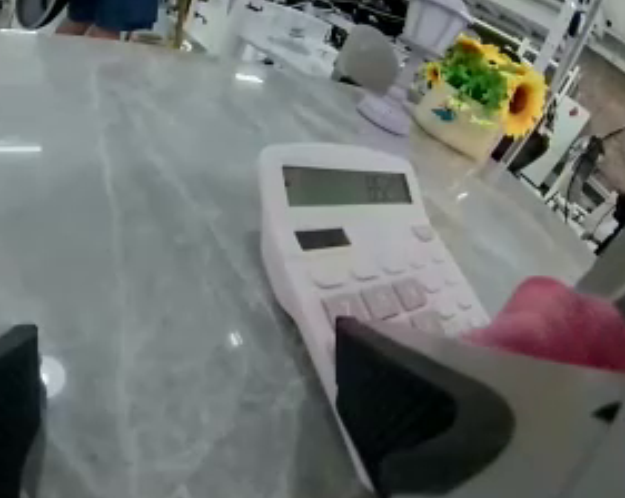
1. Tell me the distance between the white calculator @ (354, 232) and the surface at (292, 325). Tell me briefly.
They're about 5.3cm apart.
2. Tell me the distance between the surface at (214, 23) and the surface at (252, 292). Tell me briefly.
They're about 296.5cm apart.
3. Tell me the distance between the surface at (81, 172) and the surface at (47, 399). Tell me briefly.
They're about 11.4cm apart.
4. Tell me the distance between the surface at (54, 167) and the surface at (417, 154). Tell me briefly.
They're about 38.4cm apart.
